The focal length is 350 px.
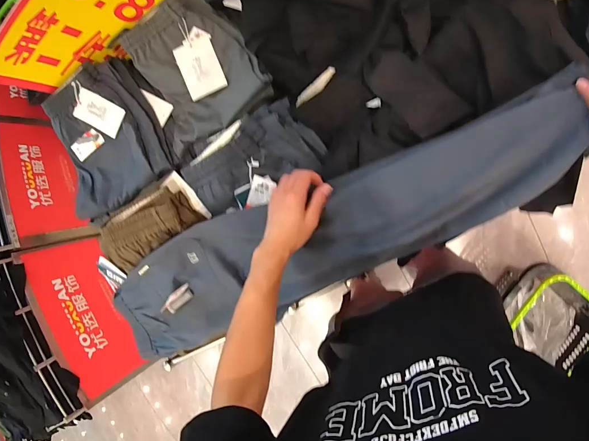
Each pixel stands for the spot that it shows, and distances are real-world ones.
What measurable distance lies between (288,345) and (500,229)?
1048 mm

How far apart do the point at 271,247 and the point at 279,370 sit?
3.989 ft

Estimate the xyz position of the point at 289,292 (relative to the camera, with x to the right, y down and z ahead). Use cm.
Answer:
(-1.0, 12.4, 59.5)

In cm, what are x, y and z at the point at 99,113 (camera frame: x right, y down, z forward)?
(-43.0, -23.9, 64.8)

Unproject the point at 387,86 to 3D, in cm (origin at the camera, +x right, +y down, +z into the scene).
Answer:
(14.1, -21.7, 51.2)

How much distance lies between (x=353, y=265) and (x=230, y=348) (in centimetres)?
24.8

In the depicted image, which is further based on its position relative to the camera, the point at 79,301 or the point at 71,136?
the point at 79,301

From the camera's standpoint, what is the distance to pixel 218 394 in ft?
1.246

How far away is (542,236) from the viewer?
3.733 feet

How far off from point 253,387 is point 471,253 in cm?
115.7

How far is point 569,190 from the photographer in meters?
0.419

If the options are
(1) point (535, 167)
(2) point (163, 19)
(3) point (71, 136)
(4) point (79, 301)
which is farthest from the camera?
(4) point (79, 301)

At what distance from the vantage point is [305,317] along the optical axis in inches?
59.84

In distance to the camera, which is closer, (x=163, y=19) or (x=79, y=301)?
(x=163, y=19)

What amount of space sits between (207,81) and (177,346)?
540 millimetres

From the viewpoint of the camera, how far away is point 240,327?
43.3 centimetres

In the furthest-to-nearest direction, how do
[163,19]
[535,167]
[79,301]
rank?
[79,301] → [163,19] → [535,167]

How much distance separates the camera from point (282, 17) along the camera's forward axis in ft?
1.622

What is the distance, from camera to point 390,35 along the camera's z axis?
20.33 inches

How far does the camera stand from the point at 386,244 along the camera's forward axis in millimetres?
522

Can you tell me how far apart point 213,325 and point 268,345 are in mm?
232

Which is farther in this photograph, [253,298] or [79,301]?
[79,301]

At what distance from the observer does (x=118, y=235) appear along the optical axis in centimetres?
59.0
